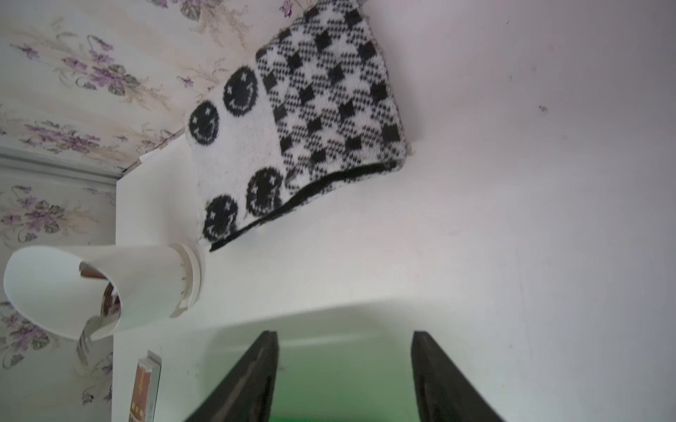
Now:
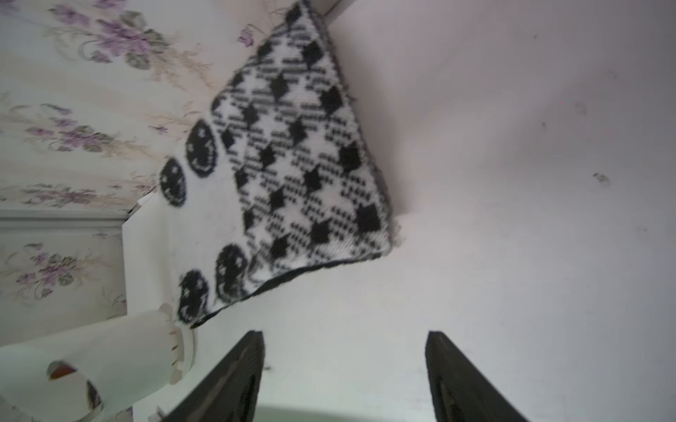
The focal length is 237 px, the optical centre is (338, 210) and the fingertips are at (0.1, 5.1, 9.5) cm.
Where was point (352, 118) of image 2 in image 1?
[383, 64]
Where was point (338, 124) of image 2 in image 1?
[372, 68]
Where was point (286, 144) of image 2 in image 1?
[325, 84]
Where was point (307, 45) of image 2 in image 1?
[349, 11]
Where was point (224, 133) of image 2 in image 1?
[267, 76]
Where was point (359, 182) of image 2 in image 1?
[385, 108]
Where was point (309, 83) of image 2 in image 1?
[349, 38]
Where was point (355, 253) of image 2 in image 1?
[380, 157]
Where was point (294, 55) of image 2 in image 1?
[338, 18]
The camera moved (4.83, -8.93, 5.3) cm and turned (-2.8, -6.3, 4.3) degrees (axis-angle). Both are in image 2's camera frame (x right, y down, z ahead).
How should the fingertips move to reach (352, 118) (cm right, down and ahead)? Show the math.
In image 1: (383, 64)
Lens distortion: small, but non-square pixels can throw off triangulation
Depth by eye ≈ 17.2 cm
Right of the camera ≈ 1.0 cm
Down from the camera ≈ -6.2 cm
From the fingertips = (right, down, depth) − fingertips = (1.0, -6.2, 17.2) − (0.1, 5.1, 9.5) = (0.9, -11.3, 7.7) cm
Would closing now pinch that exact spot? no
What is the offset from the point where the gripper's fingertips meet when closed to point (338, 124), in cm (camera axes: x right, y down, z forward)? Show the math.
In image 1: (372, 68)
Lens distortion: small, but non-square pixels can throw off triangulation
Depth by eye ≈ 17.6 cm
Right of the camera ≈ 0.0 cm
Down from the camera ≈ -5.9 cm
From the fingertips = (right, down, depth) − fingertips = (0.0, -5.9, 17.6) − (0.1, 5.1, 9.5) = (-0.1, -11.0, 8.1) cm
Would closing now pinch that exact spot? no
